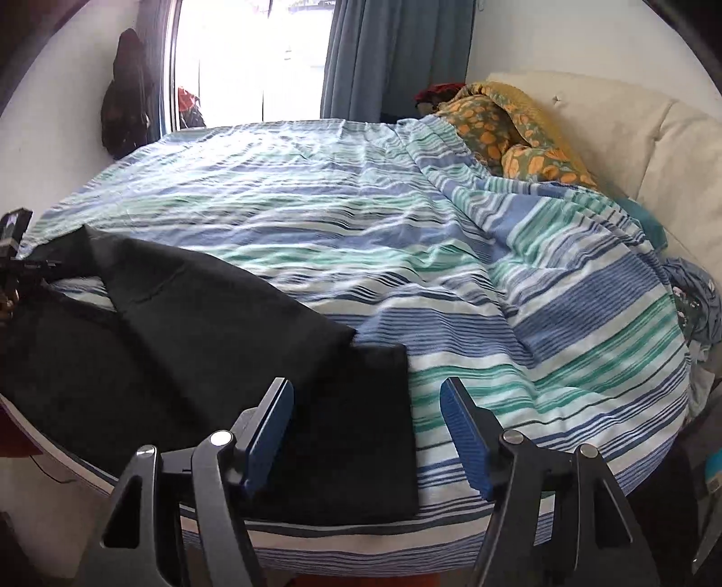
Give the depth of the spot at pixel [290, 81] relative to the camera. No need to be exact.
184 centimeters
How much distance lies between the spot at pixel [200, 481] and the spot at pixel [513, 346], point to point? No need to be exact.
26 centimeters
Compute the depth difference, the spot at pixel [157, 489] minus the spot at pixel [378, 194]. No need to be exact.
-46 centimeters
